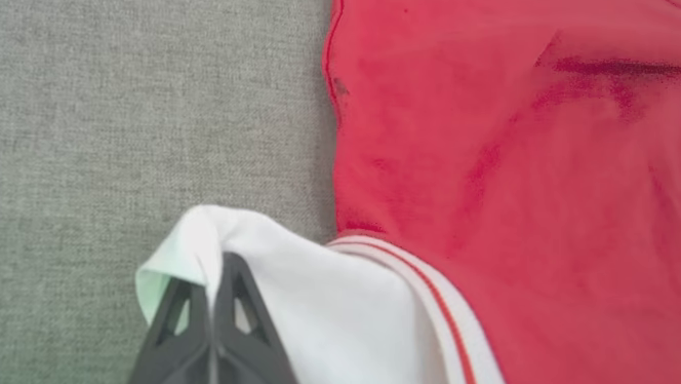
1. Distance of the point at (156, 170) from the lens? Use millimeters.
142
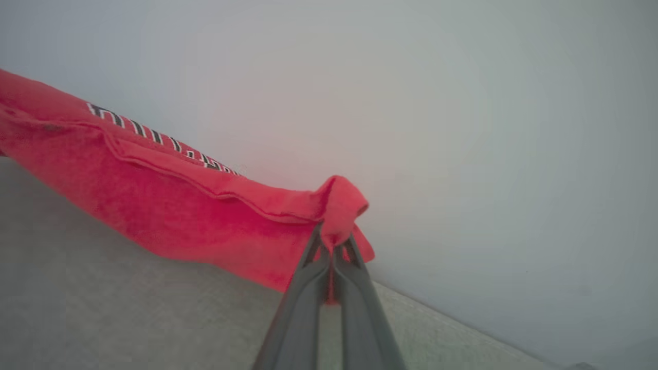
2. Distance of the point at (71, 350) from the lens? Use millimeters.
128
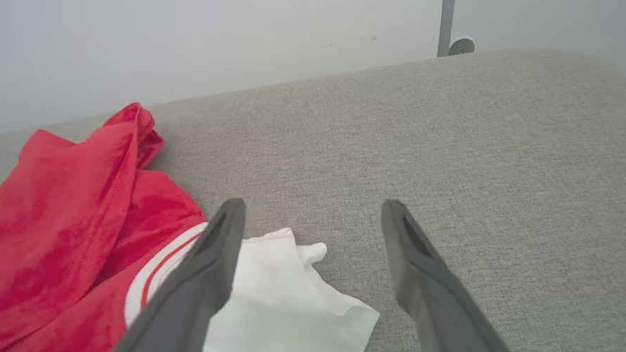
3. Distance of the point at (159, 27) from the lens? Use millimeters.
466
